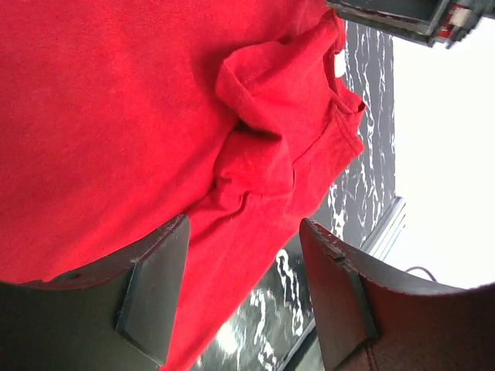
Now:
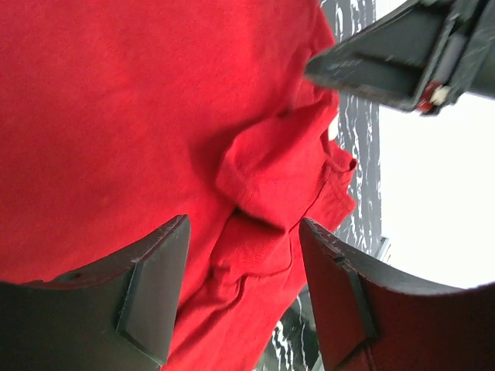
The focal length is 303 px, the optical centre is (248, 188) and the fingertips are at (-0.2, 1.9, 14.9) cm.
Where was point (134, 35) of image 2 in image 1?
out of view
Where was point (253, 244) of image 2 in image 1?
[254, 157]
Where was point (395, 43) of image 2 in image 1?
out of view
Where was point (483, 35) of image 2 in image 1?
out of view
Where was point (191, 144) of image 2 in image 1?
[191, 55]
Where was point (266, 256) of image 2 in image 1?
[267, 170]
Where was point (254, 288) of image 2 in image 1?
[257, 205]
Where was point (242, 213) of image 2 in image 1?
[244, 127]
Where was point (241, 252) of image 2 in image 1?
[243, 164]
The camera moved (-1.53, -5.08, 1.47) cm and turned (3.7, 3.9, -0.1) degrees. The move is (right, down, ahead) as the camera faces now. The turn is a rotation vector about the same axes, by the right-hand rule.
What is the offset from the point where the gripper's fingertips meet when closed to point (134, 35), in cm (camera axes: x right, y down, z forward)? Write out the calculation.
Same point in image 1: out of view, so can't triangulate
Depth by eye ~ 15.8 cm
Right of the camera ~ -6.1 cm
Down from the camera ~ -8.1 cm
Offset = (right, down, depth) - fingertips = (-6.1, -8.1, 15.8) - (-0.2, 1.9, 14.9) = (-5.9, -10.0, 0.9) cm
Would closing now pinch that exact spot? no
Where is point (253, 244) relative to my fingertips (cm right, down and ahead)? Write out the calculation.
Same point in image 1: (254, 157)
Lens distortion: small
Without the rotation = (254, 157) rotated by (-3.7, -3.9, 0.1) degrees = (233, 177)
Disparity in y = 177 - 244 = -67 px
Pixels from centre = 177 - 188 = -11 px
Depth = (focal length * move down - pixels from centre * move ahead) / disparity = (303 * (-5.08) - (-11) * 1.47) / (-67) = (-1539.24 - (-16.17)) / (-67) = -1523.07 / (-67) = 22.7 cm
Right of the camera = (x - centre x) * depth / focal length = (253 - 248) * 22.7 / 303 = 0.4 cm
Down from the camera = (y - centre y) * depth / focal length = (244 - 188) * 22.7 / 303 = 4.2 cm
Offset = (right, down, depth) - fingertips = (0.4, 4.2, 22.7) - (-0.2, 1.9, 14.9) = (0.6, 2.3, 7.8) cm
Would closing now pinch that exact spot? no
